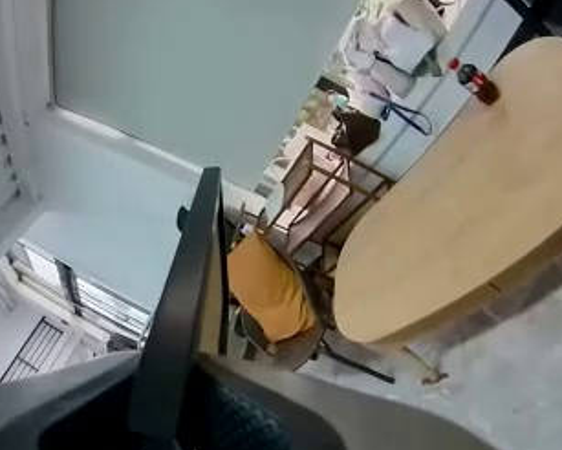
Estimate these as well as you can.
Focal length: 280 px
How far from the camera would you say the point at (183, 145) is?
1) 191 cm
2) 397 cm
1)
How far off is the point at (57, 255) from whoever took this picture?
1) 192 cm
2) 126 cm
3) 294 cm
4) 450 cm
3)
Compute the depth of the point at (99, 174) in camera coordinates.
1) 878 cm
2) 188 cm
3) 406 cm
2)
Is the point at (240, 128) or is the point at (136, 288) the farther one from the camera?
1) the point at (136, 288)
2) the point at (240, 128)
1)
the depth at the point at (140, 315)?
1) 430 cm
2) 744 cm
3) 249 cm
1)
